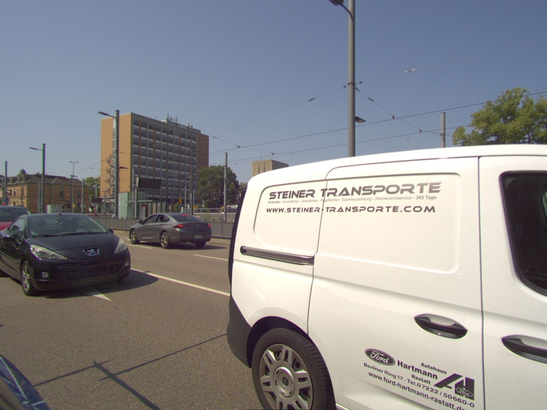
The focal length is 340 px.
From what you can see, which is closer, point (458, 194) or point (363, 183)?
point (458, 194)

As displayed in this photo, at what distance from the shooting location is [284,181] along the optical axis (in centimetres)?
251

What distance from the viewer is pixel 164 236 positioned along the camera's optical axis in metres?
13.7

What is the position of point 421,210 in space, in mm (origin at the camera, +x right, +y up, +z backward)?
(729, -27, -1663)

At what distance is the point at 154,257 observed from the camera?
11229 mm

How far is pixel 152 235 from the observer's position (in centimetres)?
1419

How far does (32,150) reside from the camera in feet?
128

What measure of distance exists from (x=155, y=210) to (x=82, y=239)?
37.7m

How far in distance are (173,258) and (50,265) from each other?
513 centimetres

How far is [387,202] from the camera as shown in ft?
5.94

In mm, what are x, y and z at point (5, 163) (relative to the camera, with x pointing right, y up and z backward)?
(-40795, 6097, -52995)

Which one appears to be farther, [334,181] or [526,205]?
[334,181]

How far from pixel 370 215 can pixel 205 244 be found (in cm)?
1132

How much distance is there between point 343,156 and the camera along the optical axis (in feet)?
7.26

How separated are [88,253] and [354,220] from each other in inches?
219

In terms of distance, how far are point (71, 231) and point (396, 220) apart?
25.3ft

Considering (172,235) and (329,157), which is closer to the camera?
(329,157)

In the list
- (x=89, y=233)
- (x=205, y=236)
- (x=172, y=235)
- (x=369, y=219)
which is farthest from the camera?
(x=172, y=235)

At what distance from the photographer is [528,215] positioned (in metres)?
1.45

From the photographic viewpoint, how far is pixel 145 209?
146ft

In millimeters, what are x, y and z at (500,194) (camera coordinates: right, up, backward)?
(1016, 45, -1505)

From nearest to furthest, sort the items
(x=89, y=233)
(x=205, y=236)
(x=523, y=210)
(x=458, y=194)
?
(x=523, y=210), (x=458, y=194), (x=89, y=233), (x=205, y=236)

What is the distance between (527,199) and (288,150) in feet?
4.89
